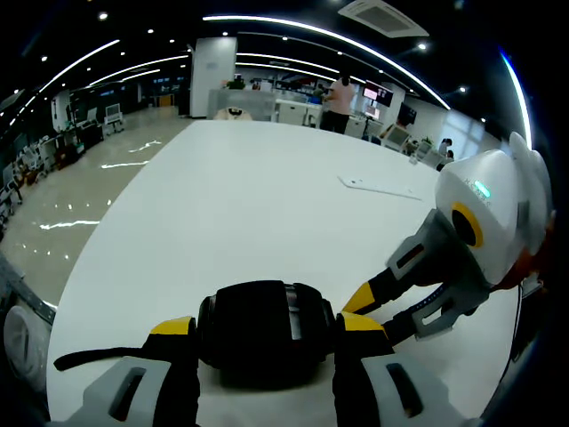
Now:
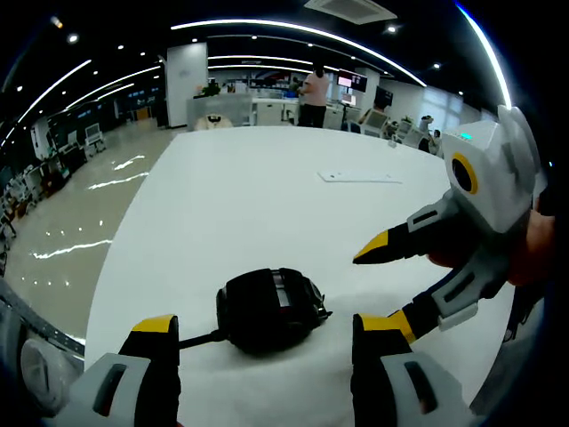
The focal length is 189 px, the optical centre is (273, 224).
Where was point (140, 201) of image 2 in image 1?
[140, 180]
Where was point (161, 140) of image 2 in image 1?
[178, 127]
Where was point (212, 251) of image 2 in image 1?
[207, 245]
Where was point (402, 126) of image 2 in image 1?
[422, 146]
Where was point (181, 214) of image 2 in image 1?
[181, 199]
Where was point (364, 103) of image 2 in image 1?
[387, 118]
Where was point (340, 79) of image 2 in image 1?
[366, 91]
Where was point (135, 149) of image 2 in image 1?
[153, 135]
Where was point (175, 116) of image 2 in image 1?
[197, 107]
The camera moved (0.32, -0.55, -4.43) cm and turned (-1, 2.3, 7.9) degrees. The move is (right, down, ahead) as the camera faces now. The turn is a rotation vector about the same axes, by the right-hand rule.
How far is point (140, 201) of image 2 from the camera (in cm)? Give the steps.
Match in image 1: (140, 180)
Lens distortion: too large to triangulate
Estimated depth ≈ 32.7 cm
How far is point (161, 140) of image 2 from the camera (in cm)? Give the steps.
Match in image 1: (178, 127)
Lens distortion: too large to triangulate
Estimated depth ≈ 336.3 cm
